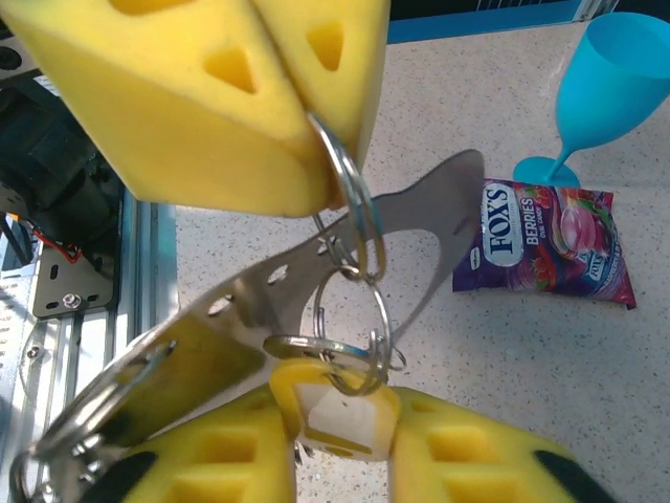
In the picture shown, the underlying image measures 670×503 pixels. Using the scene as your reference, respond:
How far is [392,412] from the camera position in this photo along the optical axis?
3.01 inches

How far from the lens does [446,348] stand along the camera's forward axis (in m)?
0.360

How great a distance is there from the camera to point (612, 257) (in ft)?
1.236

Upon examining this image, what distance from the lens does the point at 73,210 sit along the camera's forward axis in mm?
353

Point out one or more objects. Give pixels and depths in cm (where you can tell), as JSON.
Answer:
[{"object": "keyring", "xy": [354, 204]}, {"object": "yellow-headed key", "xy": [335, 403], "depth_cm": 7.9}]

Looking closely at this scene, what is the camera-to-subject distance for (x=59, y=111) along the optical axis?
1.021 feet

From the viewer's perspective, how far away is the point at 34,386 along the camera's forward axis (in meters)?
0.335

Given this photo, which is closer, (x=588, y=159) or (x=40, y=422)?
(x=40, y=422)

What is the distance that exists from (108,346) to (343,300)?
211 mm

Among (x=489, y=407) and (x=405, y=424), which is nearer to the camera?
(x=405, y=424)

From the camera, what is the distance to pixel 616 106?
0.322 m

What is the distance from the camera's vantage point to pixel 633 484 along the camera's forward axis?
30.8 centimetres

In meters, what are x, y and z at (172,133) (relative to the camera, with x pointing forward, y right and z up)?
(0.049, -0.020, 0.015)

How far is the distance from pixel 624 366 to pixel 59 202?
0.502 m

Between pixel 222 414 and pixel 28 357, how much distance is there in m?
0.367

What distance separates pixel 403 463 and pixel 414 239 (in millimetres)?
359

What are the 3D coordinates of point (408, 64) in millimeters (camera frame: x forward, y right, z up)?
(567, 100, 266)
